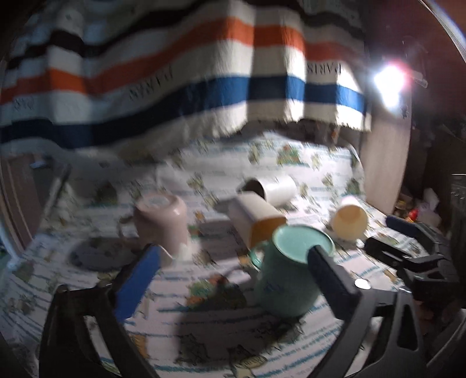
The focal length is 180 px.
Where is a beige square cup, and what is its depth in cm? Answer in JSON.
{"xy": [254, 218], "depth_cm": 26.4}
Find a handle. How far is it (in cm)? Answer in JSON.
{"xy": [256, 261], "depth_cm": 25.9}
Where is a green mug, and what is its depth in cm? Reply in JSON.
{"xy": [287, 290], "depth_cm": 15.7}
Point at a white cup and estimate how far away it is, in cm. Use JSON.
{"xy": [348, 221], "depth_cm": 29.2}
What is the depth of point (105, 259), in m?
0.235
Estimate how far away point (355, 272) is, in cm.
22.4
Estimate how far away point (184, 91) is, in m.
0.273
